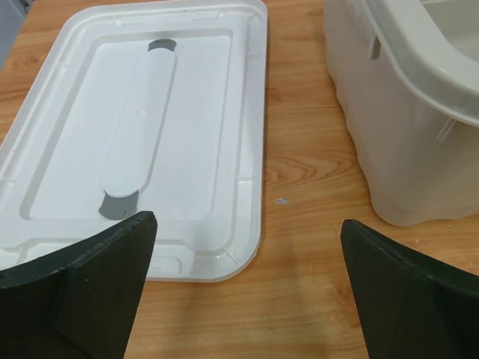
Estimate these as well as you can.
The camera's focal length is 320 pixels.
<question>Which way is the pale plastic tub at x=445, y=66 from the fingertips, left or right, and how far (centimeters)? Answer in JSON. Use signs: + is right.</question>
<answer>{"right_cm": 5.6}</answer>
